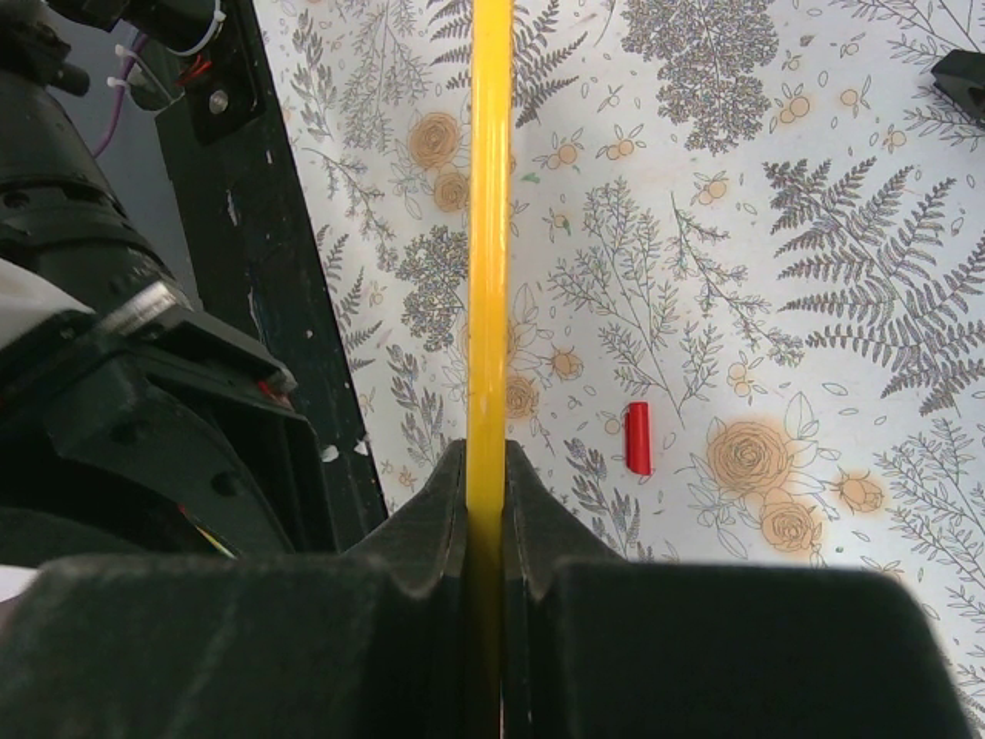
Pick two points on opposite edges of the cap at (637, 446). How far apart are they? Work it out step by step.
Physical size ≈ 4.2 cm
Opposite edges: (634, 402), (639, 475)
Size in the image = sqrt((639 - 634)^2 + (475 - 402)^2) = 73 px
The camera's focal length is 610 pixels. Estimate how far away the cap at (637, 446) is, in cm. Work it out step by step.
Depth = focal length * physical size / size in the image = 610 * 4.2 / 73 = 35.1 cm
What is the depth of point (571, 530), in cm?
9.0
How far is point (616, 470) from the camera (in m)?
0.360
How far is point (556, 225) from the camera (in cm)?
38.1
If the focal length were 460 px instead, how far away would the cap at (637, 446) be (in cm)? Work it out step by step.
Depth = focal length * physical size / size in the image = 460 * 4.2 / 73 = 26.5 cm
